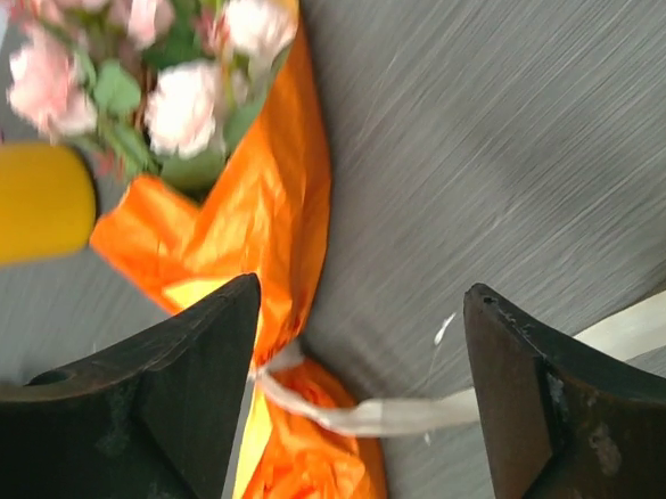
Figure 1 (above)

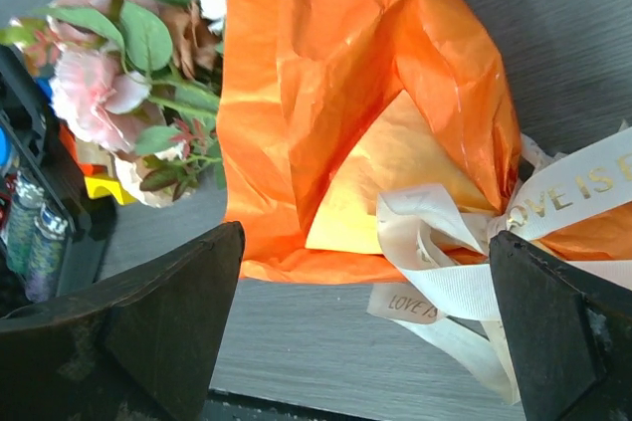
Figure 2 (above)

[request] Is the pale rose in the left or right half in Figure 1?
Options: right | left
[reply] left
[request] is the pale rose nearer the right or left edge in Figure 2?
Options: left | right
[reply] left
